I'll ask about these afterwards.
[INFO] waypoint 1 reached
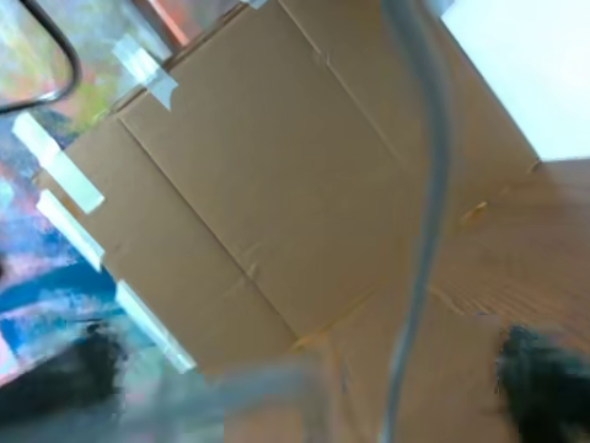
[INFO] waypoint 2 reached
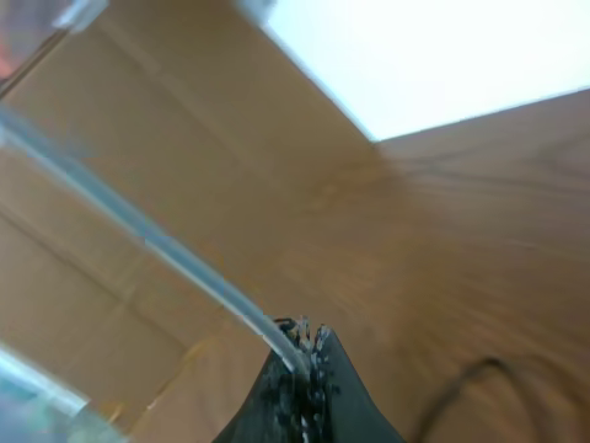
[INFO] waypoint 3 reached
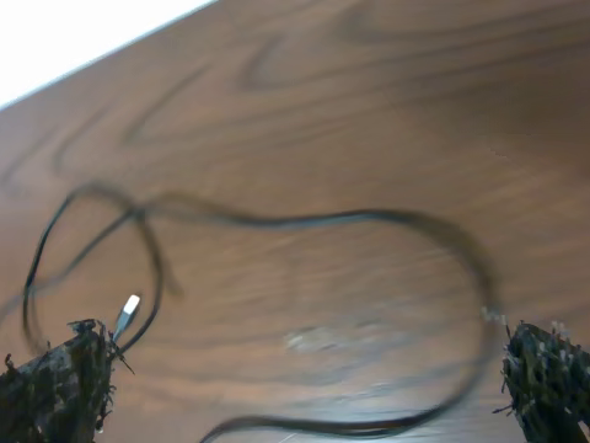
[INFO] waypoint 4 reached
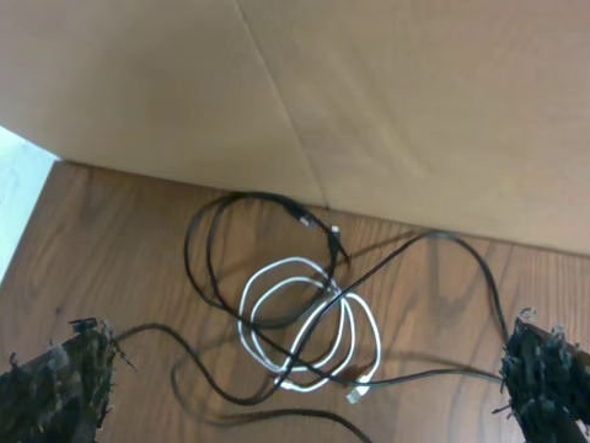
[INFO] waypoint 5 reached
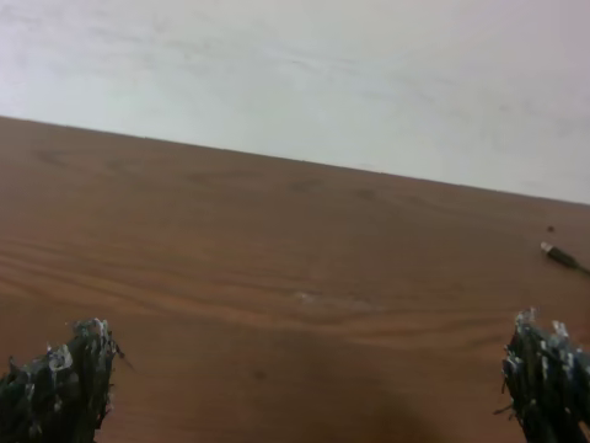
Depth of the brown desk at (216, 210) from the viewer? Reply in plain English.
The camera is separated from the brown desk at (216, 210) by 46.3 centimeters.
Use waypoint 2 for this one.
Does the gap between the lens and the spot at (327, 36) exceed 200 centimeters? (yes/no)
No.
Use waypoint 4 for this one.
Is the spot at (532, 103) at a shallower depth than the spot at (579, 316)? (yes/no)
Yes.
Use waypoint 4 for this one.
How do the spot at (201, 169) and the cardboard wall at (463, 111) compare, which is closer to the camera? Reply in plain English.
Comparing the spot at (201, 169) with the cardboard wall at (463, 111), the nearer to the camera is the cardboard wall at (463, 111).
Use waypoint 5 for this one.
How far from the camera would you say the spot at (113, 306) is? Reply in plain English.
The estimated depth of the spot at (113, 306) from the camera is 32.1 centimeters.
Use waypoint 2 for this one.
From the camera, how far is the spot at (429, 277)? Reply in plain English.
The spot at (429, 277) has a depth from the camera of 40.9 centimeters.
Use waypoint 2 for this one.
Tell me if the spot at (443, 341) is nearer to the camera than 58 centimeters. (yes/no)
Yes.
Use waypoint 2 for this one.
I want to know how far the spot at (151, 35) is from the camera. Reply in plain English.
The distance from the camera to the spot at (151, 35) comes out to 78.2 centimeters.
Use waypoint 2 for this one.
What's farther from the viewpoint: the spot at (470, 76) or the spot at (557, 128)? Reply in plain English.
Comparing the spot at (470, 76) with the spot at (557, 128), the object at greater depth is the spot at (470, 76).
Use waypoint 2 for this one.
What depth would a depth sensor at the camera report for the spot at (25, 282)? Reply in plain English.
The z-distance from the camera to the spot at (25, 282) is 75.8 centimeters.
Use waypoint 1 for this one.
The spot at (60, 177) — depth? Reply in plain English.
Along the camera's viewing axis, the spot at (60, 177) is 79.0 centimeters out.
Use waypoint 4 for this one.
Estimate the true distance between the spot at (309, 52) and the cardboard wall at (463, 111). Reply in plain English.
The spot at (309, 52) and the cardboard wall at (463, 111) sit about 9.3 centimeters from each other.
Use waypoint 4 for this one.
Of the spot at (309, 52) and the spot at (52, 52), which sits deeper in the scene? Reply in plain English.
For the spot at (309, 52) versus the spot at (52, 52), the deeper object is the spot at (52, 52).
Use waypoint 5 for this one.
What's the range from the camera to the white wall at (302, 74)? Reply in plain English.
Looking through the camera, the white wall at (302, 74) is about 55.5 centimeters away.
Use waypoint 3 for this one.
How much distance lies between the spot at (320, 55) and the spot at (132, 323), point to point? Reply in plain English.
The distance of the spot at (320, 55) from the spot at (132, 323) is about 27.6 centimeters.
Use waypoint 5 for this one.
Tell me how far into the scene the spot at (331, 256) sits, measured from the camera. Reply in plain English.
Judging by eye, the spot at (331, 256) is 42.1 centimeters from the camera.
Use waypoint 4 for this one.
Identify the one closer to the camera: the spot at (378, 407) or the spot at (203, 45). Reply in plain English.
Of the two, the spot at (378, 407) and the spot at (203, 45), the one nearest the camera is the spot at (203, 45).
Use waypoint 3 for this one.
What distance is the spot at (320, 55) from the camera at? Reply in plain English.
The range from the camera to the spot at (320, 55) is 31.1 centimeters.
